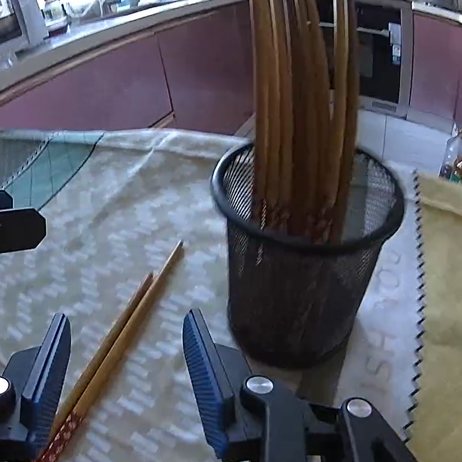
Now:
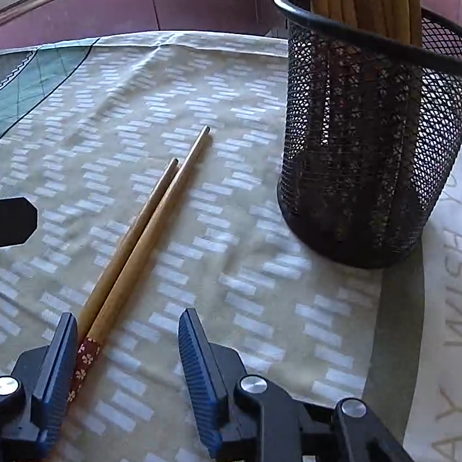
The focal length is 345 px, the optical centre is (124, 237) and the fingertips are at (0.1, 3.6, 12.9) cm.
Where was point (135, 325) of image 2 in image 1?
[108, 403]
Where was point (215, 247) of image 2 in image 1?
[170, 351]
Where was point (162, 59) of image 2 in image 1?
[153, 164]
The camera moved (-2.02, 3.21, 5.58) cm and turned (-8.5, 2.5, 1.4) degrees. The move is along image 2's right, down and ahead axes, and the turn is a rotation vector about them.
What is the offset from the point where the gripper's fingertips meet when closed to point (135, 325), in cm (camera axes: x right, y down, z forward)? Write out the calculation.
Same point in image 1: (108, 403)
Lens distortion: noticeable, but triangulation still works here
Corrected for the turn = (108, 403) rotated by (8.5, -2.5, -1.4) degrees = (97, 345)
Disparity in x = 97 − 135 = -38 px
Pixels from centre = 97 − 124 = -27 px
Depth = (focal length × move right − pixels from centre × move ahead) / disparity = (345 × (-2.02) − (-27) × 5.58) / (-38) = (-696.9 − (-150.66)) / (-38) = -546.24 / (-38) = 14.4 cm
Right of the camera = (x − centre x) × depth / focal length = (135 − 124) × 14.4 / 345 = 0.5 cm
Down from the camera = (y − centre y) × depth / focal length = (325 − 237) × 14.4 / 345 = 3.7 cm
From the fingertips = (right, down, depth) − fingertips = (0.5, 3.7, 14.4) − (0.1, 3.6, 12.9) = (0.4, 0.1, 1.5) cm
Would the fingertips close on that exact spot? maybe
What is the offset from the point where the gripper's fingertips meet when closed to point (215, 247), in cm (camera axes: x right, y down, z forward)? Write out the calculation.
Same point in image 1: (170, 351)
Lens distortion: small
Corrected for the turn = (170, 351) rotated by (8.5, -2.5, -1.4) degrees = (155, 295)
Disparity in x = 155 − 215 = -60 px
Pixels from centre = 155 − 124 = 31 px
Depth = (focal length × move right − pixels from centre × move ahead) / disparity = (345 × (-2.02) − 31 × 5.58) / (-60) = (-696.9 − 172.98) / (-60) = -869.88 / (-60) = 14.5 cm
Right of the camera = (x − centre x) × depth / focal length = (215 − 124) × 14.5 / 345 = 3.8 cm
Down from the camera = (y − centre y) × depth / focal length = (247 − 237) × 14.5 / 345 = 0.4 cm
From the fingertips = (right, down, depth) − fingertips = (3.8, 0.4, 14.5) − (0.1, 3.6, 12.9) = (3.7, -3.2, 1.6) cm
Would the fingertips close on that exact spot? no
